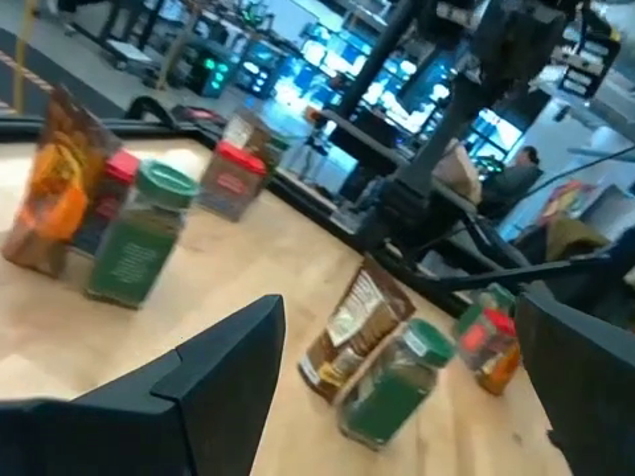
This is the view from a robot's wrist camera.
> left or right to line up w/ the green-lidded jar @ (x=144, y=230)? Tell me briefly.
Looks like left.
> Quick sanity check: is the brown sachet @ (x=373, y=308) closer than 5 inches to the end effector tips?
no
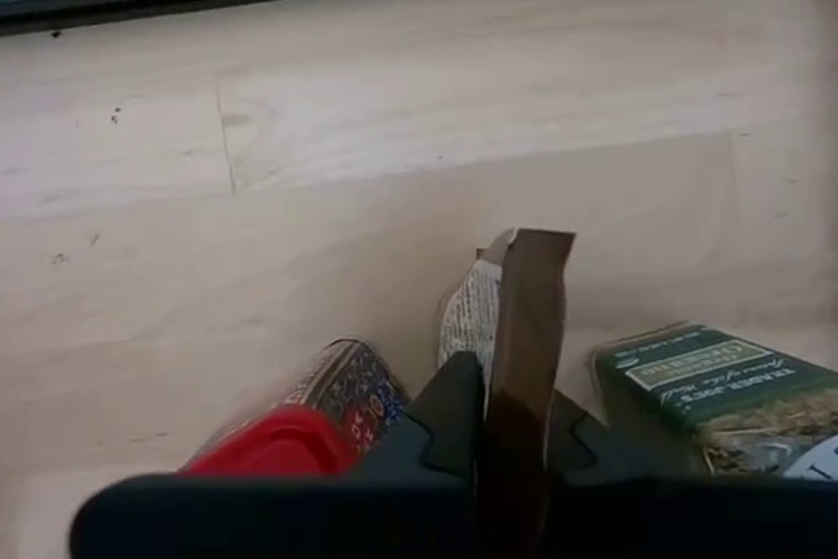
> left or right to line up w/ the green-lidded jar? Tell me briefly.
Looks like right.
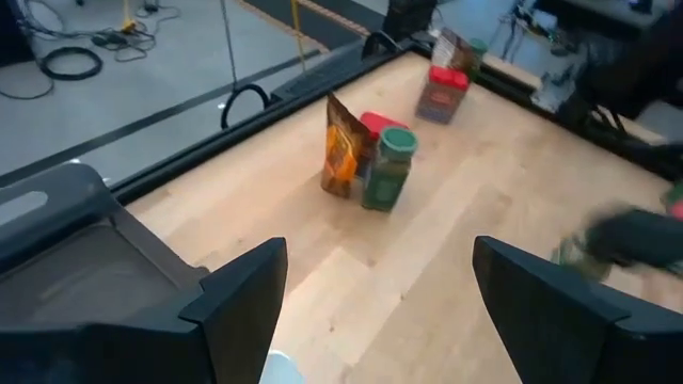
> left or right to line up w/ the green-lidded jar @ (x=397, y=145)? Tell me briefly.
Looks like right.
